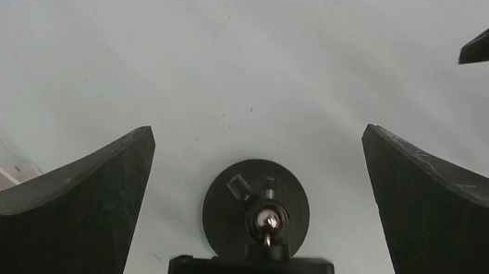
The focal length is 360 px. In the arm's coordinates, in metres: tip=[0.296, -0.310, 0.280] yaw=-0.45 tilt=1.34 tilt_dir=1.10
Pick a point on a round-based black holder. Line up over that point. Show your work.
Round-based black holder: pixel (224, 213)
Where the gripper would land: (241, 209)
Gap right in the picture ≈ -0.018 m
Gap up in the picture ≈ -0.004 m
Picture right, in the arm's axes = (cos(yaw), sin(yaw)) = (cos(-0.45), sin(-0.45)) = (0.900, -0.435)
Picture up, in the arm's axes = (-sin(yaw), cos(yaw)) = (0.435, 0.900)
Move = gap right * picture right + gap up * picture up = -0.018 * (0.900, -0.435) + (-0.004) * (0.435, 0.900) = (-0.018, 0.004) m
Goal = tip + move = (0.296, -0.310) + (-0.018, 0.004) = (0.278, -0.306) m
Distance to move = sqrt((-0.018)^2 + 0.004^2) = 0.018 m
Lined up before the move (within 0.02 m)? 0.018 < 0.02, so yes
